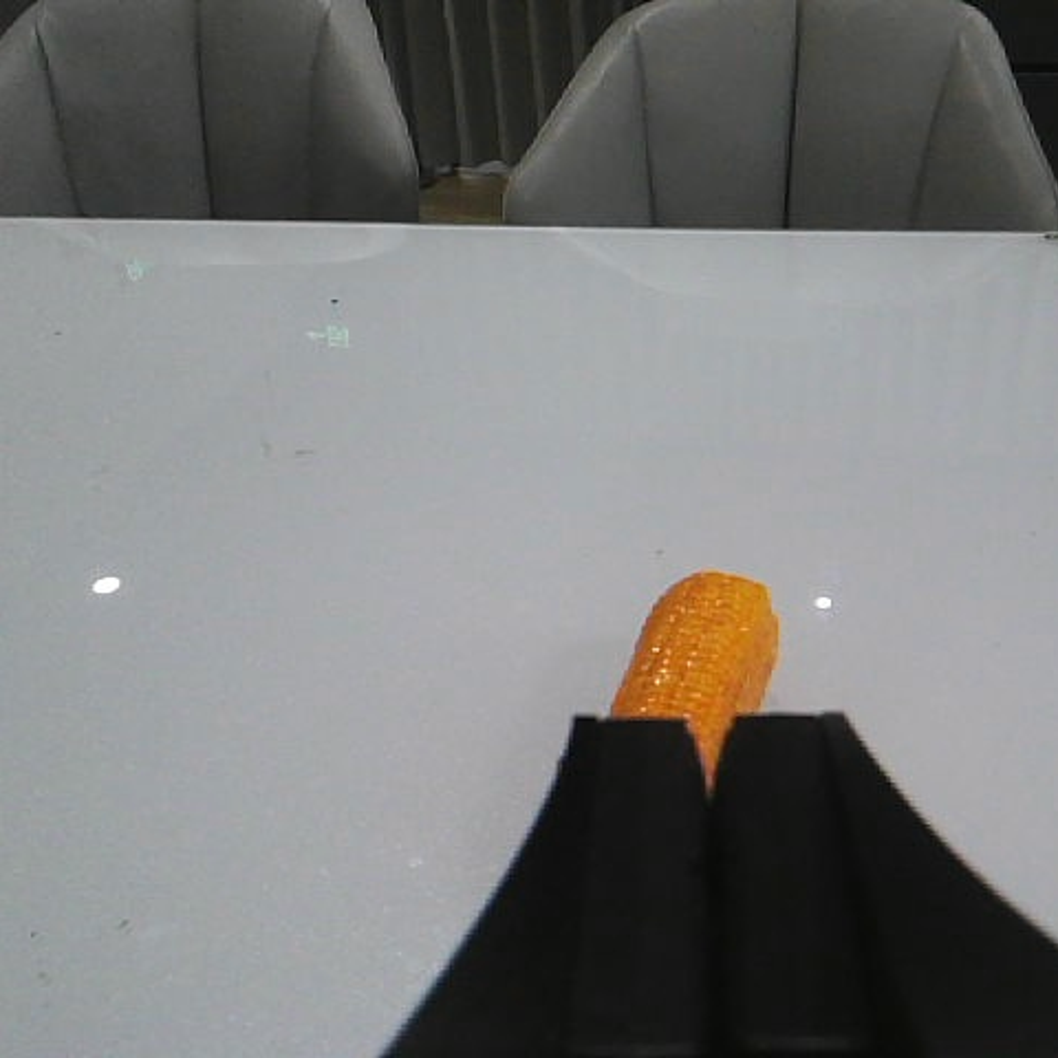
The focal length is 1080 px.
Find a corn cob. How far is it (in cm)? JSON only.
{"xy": [708, 644], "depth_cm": 32.7}
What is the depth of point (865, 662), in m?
0.39
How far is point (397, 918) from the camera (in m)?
0.30
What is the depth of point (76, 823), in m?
0.33
